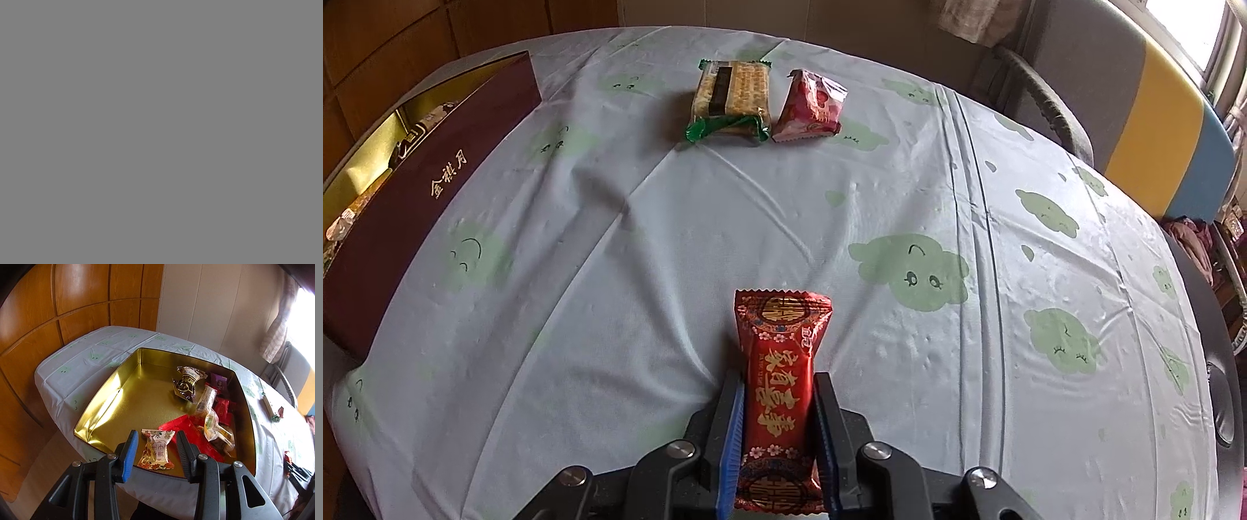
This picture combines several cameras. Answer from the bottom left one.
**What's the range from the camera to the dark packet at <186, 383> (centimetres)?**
24.7

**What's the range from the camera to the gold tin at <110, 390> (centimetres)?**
22.6

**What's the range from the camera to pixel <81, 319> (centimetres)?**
47.8

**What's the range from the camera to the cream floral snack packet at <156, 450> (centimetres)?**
15.5

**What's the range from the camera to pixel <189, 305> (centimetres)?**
95.0

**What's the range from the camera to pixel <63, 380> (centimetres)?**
26.8

